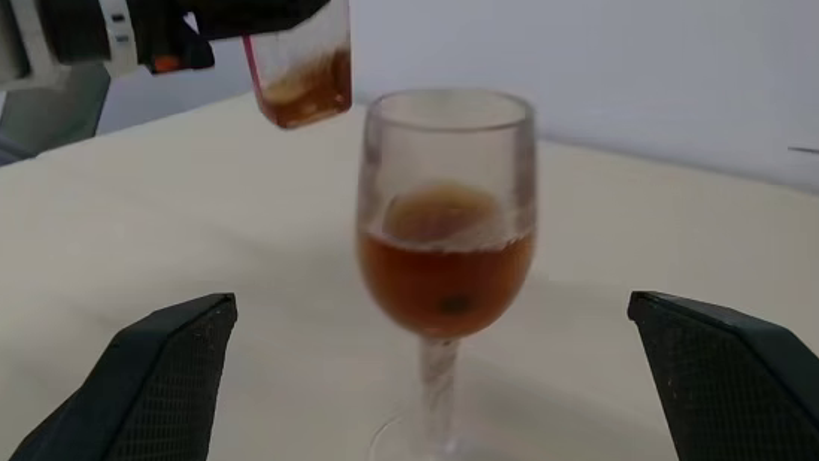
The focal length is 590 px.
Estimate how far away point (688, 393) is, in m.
0.085
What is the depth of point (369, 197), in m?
0.206
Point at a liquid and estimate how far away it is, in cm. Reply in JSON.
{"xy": [443, 270], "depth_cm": 19.4}
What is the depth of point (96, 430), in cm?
6.1
